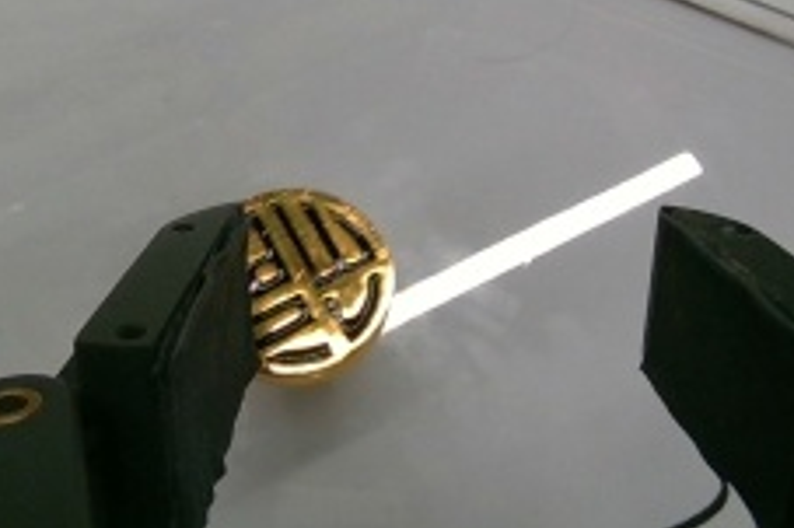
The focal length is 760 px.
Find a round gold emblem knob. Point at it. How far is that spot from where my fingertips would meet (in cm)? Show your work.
Where the fingertips would meet: pixel (449, 271), depth ≈ 11.4 cm
Round gold emblem knob: pixel (320, 284), depth ≈ 13.9 cm
Forward = object depth - fingertip depth = 13.9 - 11.4 = 2.5 cm
Right of the fingertips ≈ -2.2 cm
Down from the fingertips ≈ 0.4 cm
Total distance = √(forward² + right² + down²) = √(2.5² + (-2.2)² + 0.4²) = 3.4 cm
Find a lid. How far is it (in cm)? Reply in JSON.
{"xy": [484, 64], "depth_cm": 18.9}
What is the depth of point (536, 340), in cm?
16.1
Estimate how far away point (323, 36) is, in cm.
19.0
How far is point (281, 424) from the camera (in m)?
0.151
